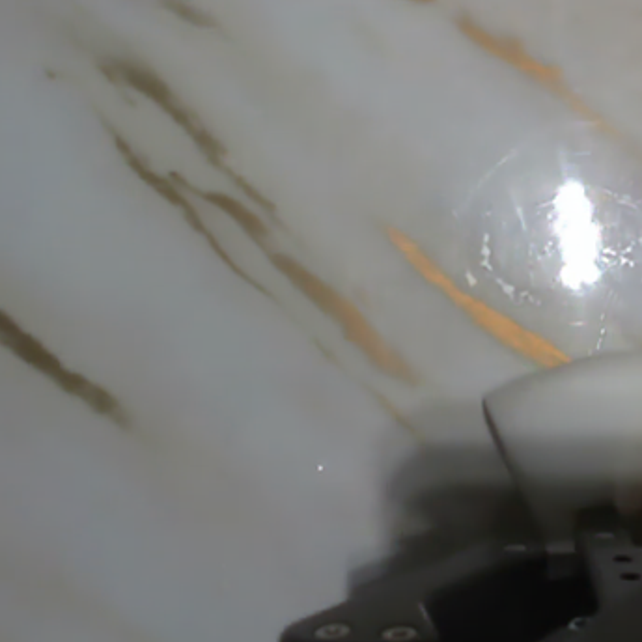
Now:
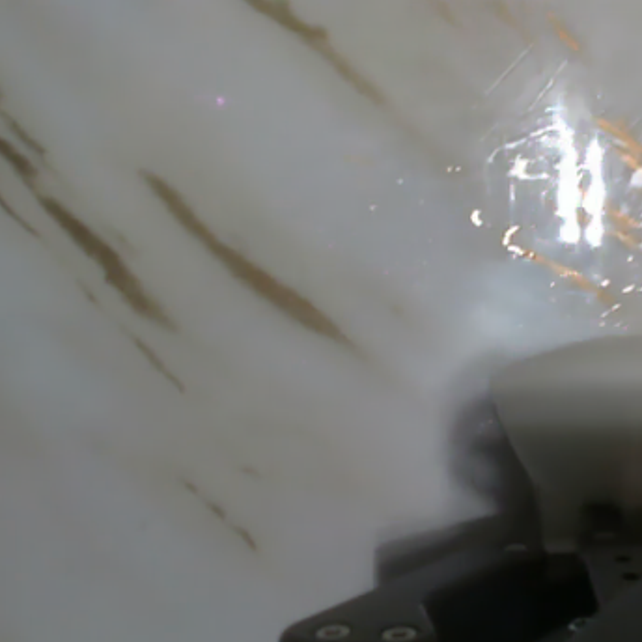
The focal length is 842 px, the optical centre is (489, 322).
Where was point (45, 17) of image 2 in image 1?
[265, 74]
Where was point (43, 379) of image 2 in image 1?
[279, 444]
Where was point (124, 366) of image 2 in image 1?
[363, 425]
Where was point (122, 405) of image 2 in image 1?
[363, 466]
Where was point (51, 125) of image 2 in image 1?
[276, 183]
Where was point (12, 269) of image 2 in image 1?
[241, 332]
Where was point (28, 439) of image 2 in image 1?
[266, 508]
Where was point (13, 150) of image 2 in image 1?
[238, 210]
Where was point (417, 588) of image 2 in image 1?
on the gripper
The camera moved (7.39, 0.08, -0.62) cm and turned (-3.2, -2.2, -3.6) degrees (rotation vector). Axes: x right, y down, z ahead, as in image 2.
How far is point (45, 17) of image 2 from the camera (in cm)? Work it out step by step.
Same point in image 1: (265, 74)
Lens distortion: small
With the camera's turn undone = (265, 74) rotated by (3.2, 2.2, 3.6) degrees = (313, 12)
Parallax in x = 313 - 45 = 268 px
Pixels from centre = 313 - 489 = -176 px
Depth = (focal length * move right - pixels from centre * move ahead) / parallax = (842 * 7.39 - (-176) * (-0.62)) / 268 = (6222.38 - 109.12) / 268 = 6113.26 / 268 = 22.8 cm
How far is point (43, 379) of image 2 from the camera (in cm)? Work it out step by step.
Same point in image 1: (279, 444)
Lens distortion: small
With the camera's turn undone = (279, 444) rotated by (3.2, 2.2, 3.6) degrees = (309, 383)
Parallax in x = 309 - 43 = 266 px
Pixels from centre = 309 - 489 = -180 px
Depth = (focal length * move right - pixels from centre * move ahead) / parallax = (842 * 7.39 - (-180) * (-0.62)) / 266 = (6222.38 - 111.6) / 266 = 6110.78 / 266 = 23.0 cm
